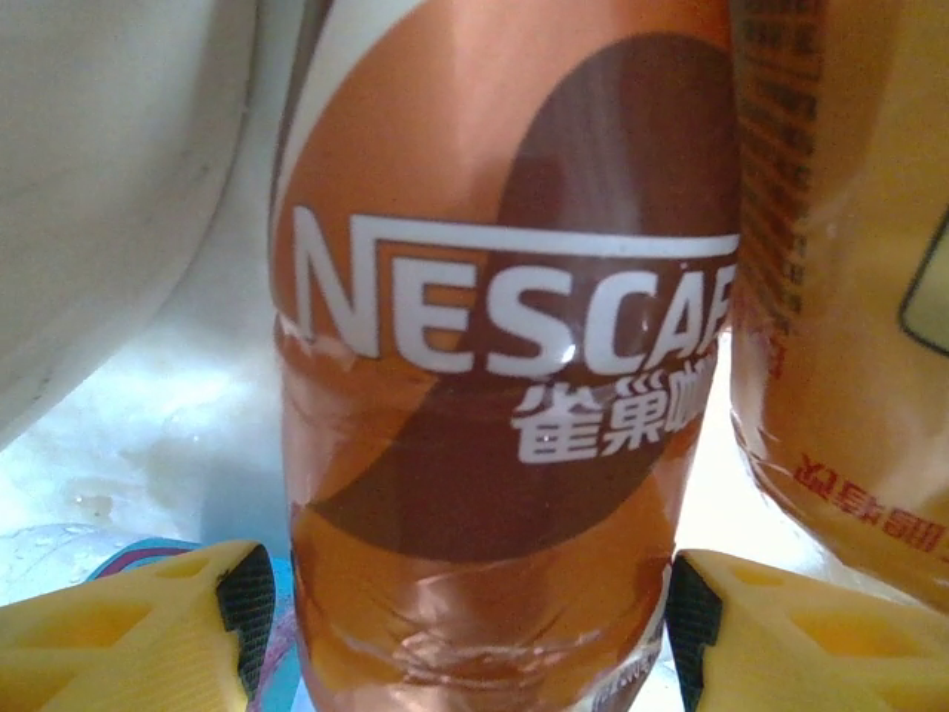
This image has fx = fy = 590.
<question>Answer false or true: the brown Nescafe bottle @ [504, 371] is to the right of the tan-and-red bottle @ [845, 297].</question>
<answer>false</answer>
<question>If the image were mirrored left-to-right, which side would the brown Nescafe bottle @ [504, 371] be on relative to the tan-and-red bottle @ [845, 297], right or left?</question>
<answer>right</answer>
